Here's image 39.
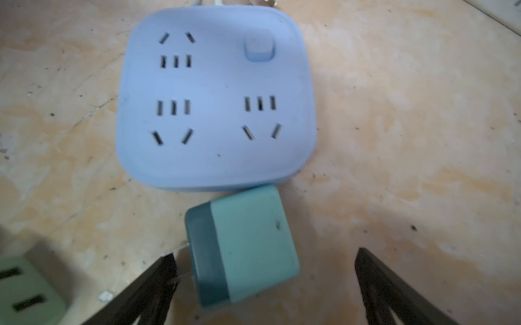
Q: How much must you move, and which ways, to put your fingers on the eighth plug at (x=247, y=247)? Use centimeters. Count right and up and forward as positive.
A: (-0.7, 2.0, -0.7)
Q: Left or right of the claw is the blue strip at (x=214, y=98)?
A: left
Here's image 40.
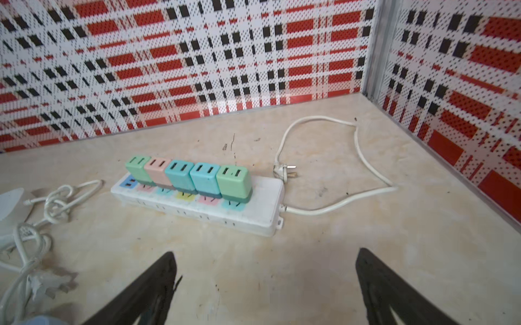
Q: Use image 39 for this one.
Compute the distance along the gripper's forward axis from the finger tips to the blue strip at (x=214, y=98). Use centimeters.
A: 3.3
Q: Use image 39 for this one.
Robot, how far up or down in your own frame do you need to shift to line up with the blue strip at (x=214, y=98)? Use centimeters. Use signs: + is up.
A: 7.3
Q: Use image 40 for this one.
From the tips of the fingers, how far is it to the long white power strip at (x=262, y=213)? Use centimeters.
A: 15.1
